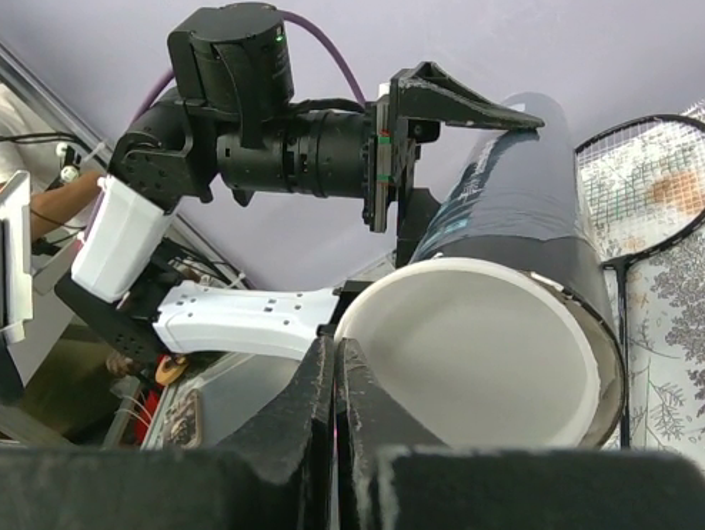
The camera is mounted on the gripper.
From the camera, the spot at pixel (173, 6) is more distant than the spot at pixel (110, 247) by 7 inches.
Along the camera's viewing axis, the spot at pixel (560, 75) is 26 inches out.
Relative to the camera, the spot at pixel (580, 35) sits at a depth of 25 inches.
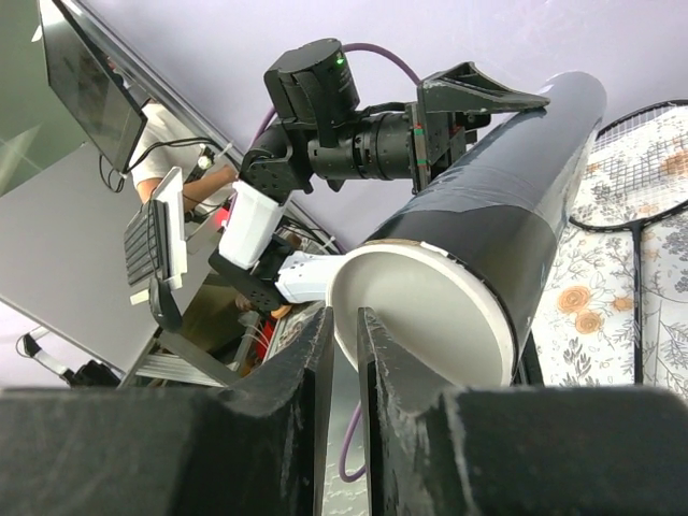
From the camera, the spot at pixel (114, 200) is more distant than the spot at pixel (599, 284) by 67 inches.
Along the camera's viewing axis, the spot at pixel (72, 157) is 84 inches out.
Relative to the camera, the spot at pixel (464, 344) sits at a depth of 5 inches.
